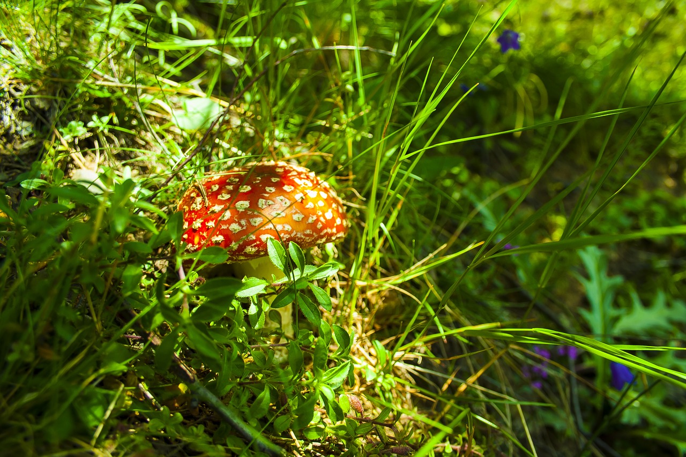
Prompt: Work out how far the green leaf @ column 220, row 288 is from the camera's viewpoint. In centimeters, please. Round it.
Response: Estimated at 26 centimeters.

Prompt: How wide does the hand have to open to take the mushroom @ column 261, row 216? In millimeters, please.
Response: 115 millimeters, roughly.

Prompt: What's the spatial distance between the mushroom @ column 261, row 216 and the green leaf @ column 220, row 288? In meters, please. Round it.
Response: Best guess: 0.08 meters.

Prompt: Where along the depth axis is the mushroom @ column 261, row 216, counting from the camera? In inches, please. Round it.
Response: Somewhere near 13 inches.

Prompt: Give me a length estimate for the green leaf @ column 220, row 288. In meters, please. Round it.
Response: Estimated 0.03 meters.

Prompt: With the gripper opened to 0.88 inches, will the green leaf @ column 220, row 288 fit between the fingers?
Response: yes

